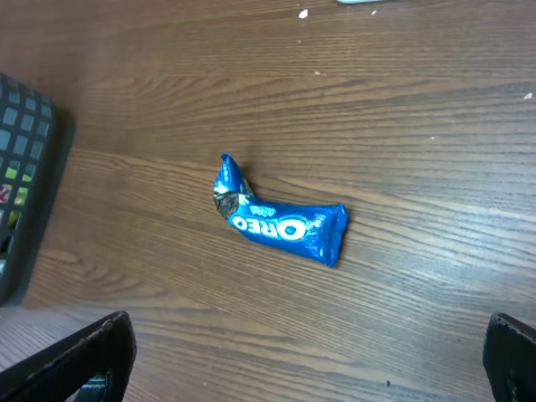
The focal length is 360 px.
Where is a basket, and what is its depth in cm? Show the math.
Pixel: (13, 132)
Edge pixels: (13, 78), (13, 299)
Size in pixels = 299 - 78 = 221 px
Actual size ≈ 33.3 cm
Depth = focal length · actual size / size in pixels = 360 · 33.3 / 221 = 54.2 cm
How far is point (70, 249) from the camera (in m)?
0.54
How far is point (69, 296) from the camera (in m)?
0.53
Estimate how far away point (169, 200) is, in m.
0.48
